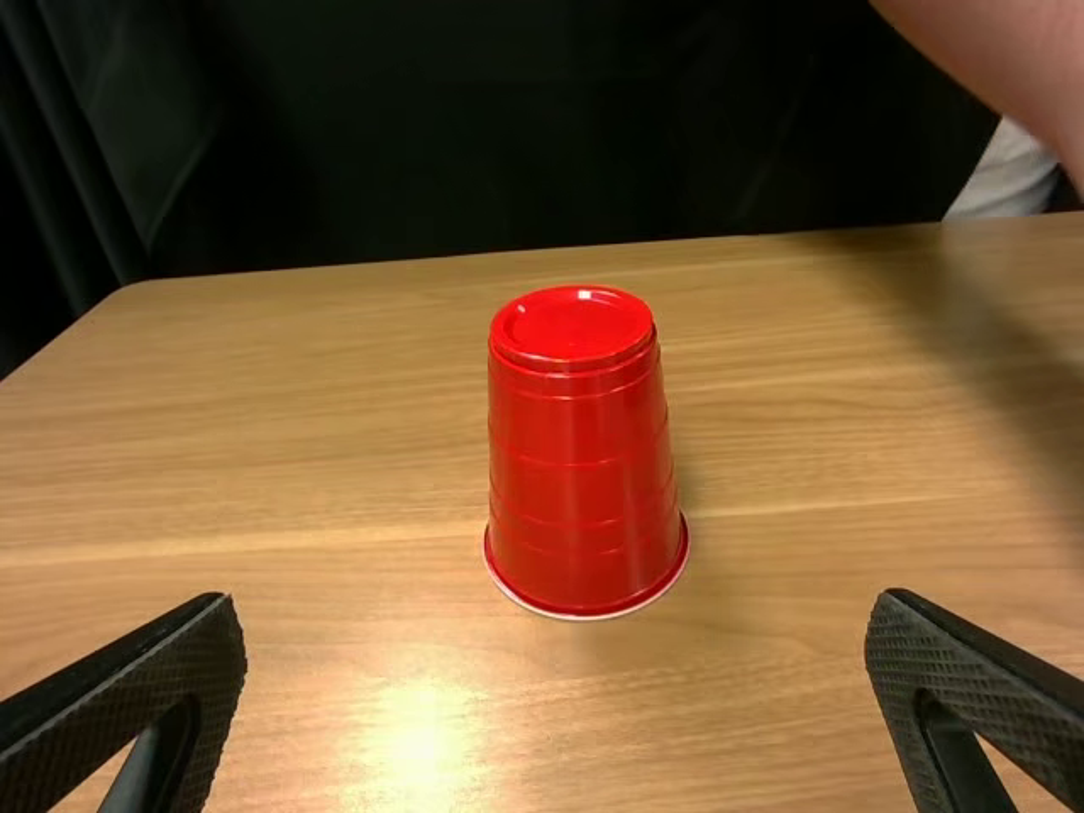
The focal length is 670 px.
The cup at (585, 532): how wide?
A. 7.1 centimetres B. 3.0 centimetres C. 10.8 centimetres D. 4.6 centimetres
A. 7.1 centimetres
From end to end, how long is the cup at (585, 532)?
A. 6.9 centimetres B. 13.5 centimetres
B. 13.5 centimetres
